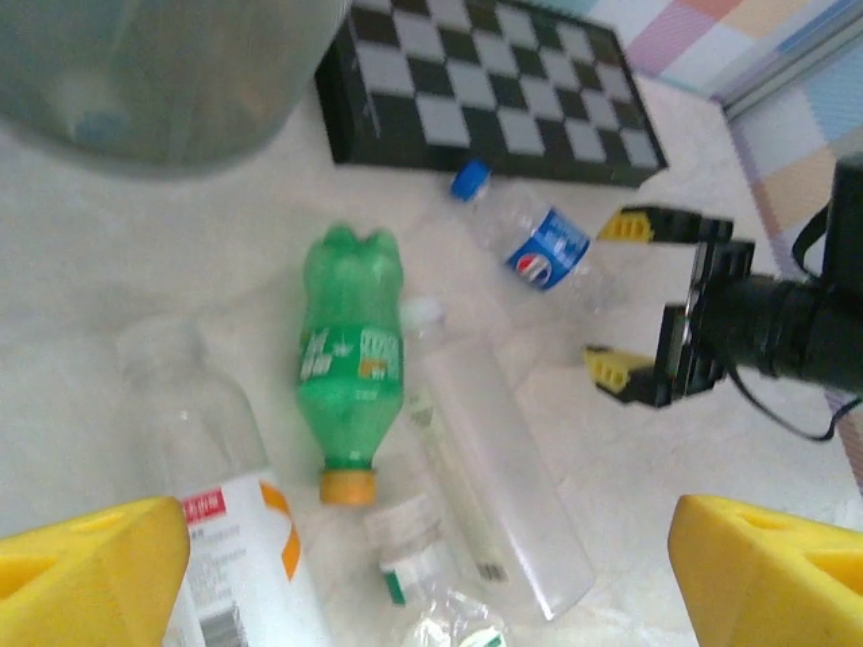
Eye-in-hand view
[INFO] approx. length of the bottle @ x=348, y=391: 15.6 cm.
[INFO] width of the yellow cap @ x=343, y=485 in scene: 1.8 cm.
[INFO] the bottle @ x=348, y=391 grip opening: 5.7 cm.
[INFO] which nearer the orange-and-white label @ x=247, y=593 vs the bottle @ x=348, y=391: The orange-and-white label.
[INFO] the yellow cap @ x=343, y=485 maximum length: 2.9 cm.
